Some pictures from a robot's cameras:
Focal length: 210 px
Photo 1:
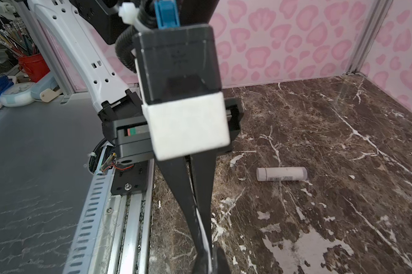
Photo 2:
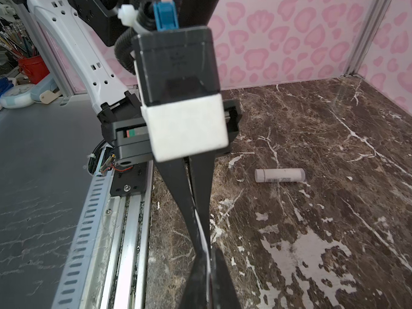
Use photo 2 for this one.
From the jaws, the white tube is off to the right as seen in the photo.
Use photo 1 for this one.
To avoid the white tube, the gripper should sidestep left.
